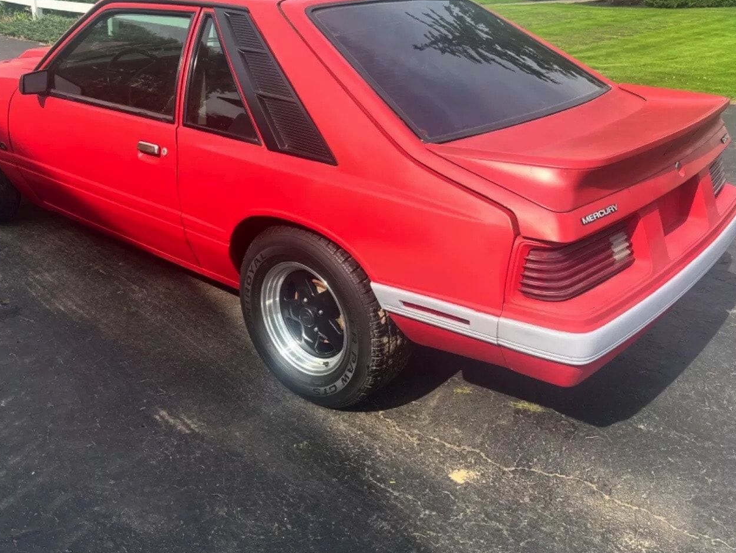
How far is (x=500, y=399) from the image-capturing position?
3351 millimetres

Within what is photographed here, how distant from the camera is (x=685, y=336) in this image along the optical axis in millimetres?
3894

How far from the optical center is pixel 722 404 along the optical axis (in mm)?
3329

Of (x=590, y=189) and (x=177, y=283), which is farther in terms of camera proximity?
(x=177, y=283)

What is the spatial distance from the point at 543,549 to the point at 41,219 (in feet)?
14.1

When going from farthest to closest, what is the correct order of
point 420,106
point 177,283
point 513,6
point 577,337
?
1. point 513,6
2. point 177,283
3. point 420,106
4. point 577,337

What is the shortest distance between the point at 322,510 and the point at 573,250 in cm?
128

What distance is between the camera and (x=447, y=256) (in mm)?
2584

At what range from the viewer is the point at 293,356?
334 centimetres

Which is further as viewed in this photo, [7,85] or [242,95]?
[7,85]

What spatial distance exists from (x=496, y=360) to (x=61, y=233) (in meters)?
3.62

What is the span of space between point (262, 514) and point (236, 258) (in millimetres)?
1275

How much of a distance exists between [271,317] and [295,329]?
13 centimetres

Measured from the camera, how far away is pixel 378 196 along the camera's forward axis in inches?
107

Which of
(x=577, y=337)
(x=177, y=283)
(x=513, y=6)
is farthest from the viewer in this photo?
(x=513, y=6)

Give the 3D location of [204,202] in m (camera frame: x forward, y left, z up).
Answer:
(3.38, 0.77, 0.35)

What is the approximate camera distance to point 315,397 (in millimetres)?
3203

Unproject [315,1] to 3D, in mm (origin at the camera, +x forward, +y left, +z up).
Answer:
(3237, 237, 1228)

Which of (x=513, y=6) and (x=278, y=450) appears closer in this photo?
(x=278, y=450)

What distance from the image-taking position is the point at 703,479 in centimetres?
286

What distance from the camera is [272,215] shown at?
307 cm

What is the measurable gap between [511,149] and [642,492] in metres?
1.36

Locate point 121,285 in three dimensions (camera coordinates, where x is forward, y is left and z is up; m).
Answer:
(4.34, 1.49, -0.05)
